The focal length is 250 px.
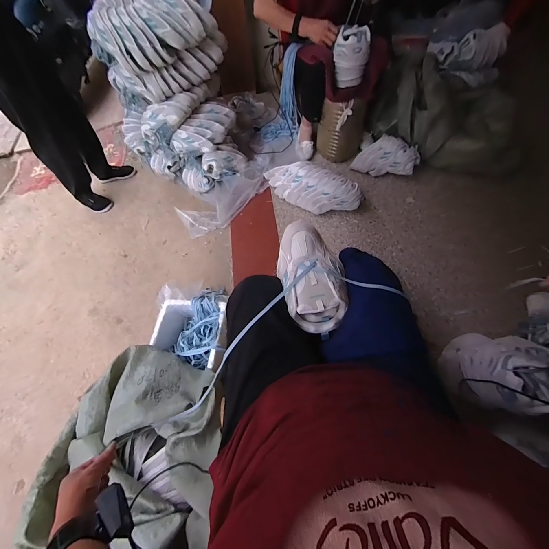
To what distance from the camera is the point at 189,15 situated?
0.92m

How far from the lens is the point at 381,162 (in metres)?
1.16

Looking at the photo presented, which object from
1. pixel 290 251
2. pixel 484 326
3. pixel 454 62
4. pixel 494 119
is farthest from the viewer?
pixel 454 62

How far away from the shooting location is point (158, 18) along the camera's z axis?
89.5cm

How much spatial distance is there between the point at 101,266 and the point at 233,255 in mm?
676

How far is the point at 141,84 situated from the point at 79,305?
38.96 inches

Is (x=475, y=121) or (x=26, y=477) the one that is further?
(x=475, y=121)

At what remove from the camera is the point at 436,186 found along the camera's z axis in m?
1.16

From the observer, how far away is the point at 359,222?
3.645ft

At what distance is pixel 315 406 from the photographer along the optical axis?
341mm

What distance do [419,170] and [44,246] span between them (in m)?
1.98

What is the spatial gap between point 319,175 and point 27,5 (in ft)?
6.67

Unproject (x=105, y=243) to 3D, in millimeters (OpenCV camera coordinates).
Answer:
(-873, -161, 1300)

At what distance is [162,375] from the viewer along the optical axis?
0.74 metres

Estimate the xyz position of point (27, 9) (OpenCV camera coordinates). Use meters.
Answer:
(-1.434, -1.538, 1.458)

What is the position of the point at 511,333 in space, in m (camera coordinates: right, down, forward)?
(0.762, 0.189, 0.808)

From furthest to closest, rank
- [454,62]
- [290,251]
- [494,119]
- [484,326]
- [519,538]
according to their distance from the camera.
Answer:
[454,62], [494,119], [484,326], [290,251], [519,538]

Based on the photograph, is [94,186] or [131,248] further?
[94,186]

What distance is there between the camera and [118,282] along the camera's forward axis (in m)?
1.17

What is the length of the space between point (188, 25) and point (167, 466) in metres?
1.44

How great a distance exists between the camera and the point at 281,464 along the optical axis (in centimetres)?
28.3

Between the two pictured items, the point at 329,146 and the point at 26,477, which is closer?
the point at 26,477

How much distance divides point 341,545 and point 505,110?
1536 mm
